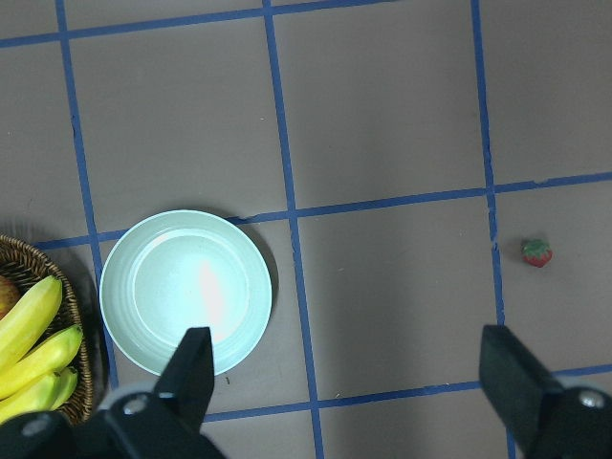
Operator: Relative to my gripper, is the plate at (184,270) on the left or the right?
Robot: left
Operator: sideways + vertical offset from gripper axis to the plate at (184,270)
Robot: 17.2 centimeters left, 8.6 centimeters down
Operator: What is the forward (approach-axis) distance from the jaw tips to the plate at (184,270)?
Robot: 35.2 centimeters
